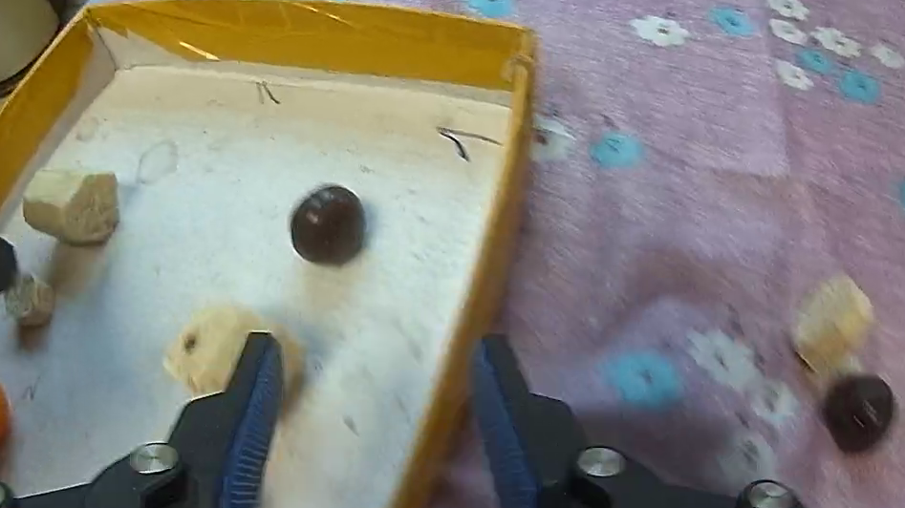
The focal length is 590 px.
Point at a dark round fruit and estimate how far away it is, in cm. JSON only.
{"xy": [329, 217], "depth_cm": 19.2}
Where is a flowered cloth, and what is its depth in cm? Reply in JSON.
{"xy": [775, 105], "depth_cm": 20.4}
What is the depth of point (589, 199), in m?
0.20
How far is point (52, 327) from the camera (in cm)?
21.1
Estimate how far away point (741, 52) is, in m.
0.23
